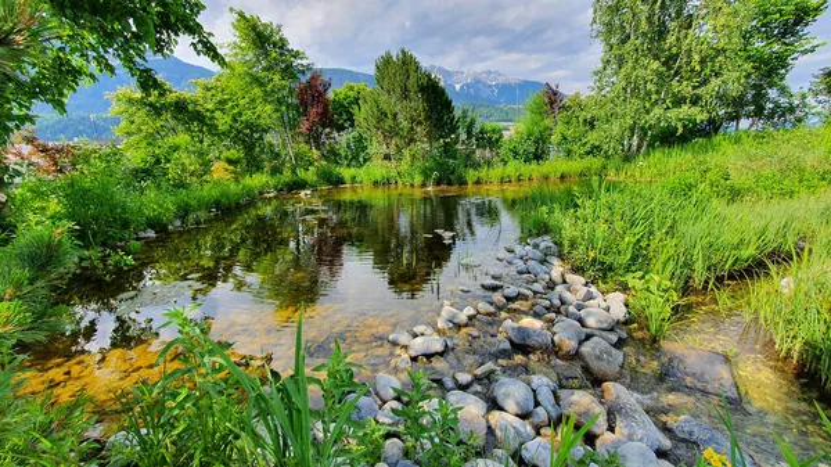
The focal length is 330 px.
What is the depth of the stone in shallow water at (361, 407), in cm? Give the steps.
Opposite edges: (347, 400), (376, 400)
True size ~ 17.1 cm
Size in pixels = 376 - 347 = 29 px
Distance from the camera = focal length * true size / size in pixels = 330 * 17.1 / 29 = 194.6 cm
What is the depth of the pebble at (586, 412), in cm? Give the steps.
Opposite edges: (558, 391), (607, 426)
True size ~ 36.7 cm
Size in pixels = sqrt((607 - 558)**2 + (426 - 391)**2) = 60 px
Distance from the camera = focal length * true size / size in pixels = 330 * 36.7 / 60 = 201.9 cm
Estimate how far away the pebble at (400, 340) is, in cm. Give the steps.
Opposite edges: (387, 338), (413, 338)
True size ~ 22.3 cm
Size in pixels = 413 - 387 = 26 px
Distance from the camera = focal length * true size / size in pixels = 330 * 22.3 / 26 = 283.0 cm
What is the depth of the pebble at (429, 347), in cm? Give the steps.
Opposite edges: (406, 348), (446, 343)
True size ~ 32.3 cm
Size in pixels = sqrt((446 - 406)**2 + (348 - 343)**2) = 40 px
Distance from the camera = focal length * true size / size in pixels = 330 * 32.3 / 40 = 266.5 cm
